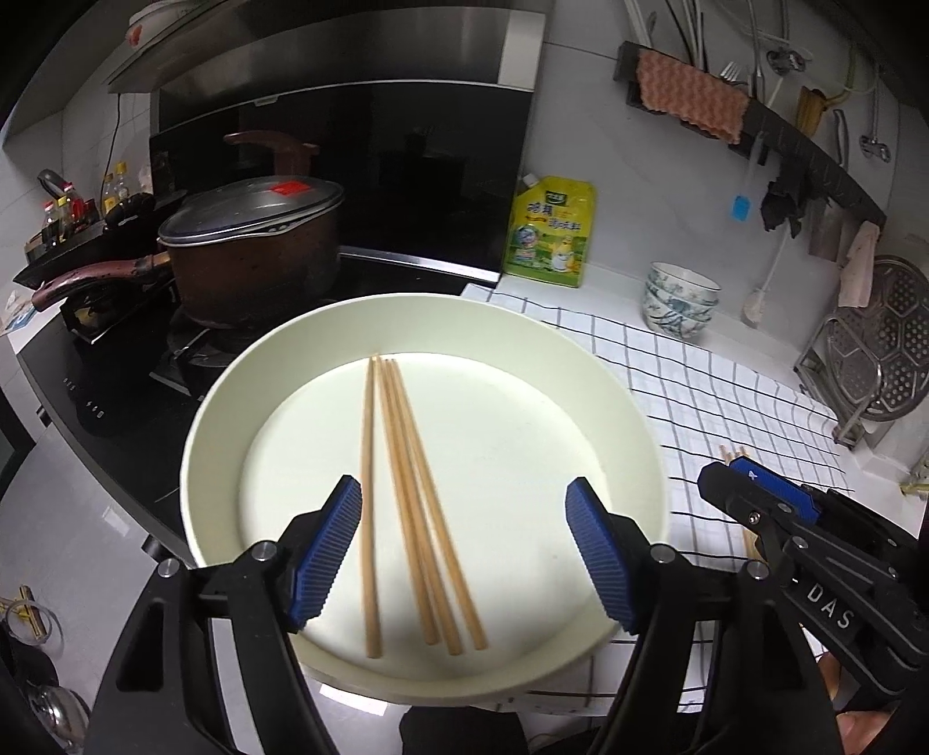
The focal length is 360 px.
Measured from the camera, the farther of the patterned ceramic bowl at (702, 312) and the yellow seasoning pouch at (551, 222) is the yellow seasoning pouch.
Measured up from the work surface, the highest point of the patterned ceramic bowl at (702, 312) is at 2.2 inches.
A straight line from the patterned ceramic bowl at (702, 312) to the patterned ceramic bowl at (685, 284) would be 2.0 inches long.
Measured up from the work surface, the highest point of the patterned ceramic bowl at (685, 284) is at 3.4 inches.
